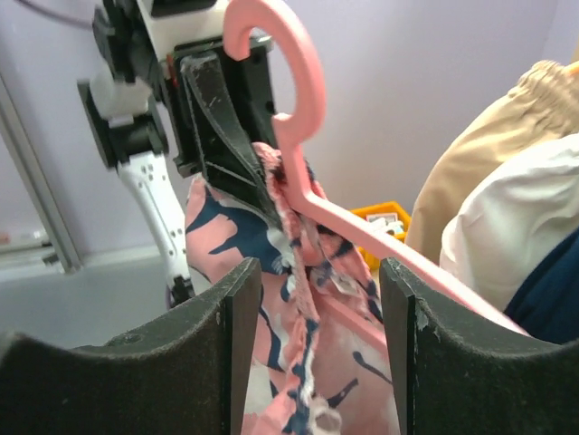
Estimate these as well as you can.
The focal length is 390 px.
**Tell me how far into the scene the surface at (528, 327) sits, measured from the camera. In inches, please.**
9.2 inches

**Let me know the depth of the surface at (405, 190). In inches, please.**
36.9 inches

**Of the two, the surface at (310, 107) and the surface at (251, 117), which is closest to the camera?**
the surface at (310, 107)

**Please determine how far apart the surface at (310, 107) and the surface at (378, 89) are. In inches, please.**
25.7 inches

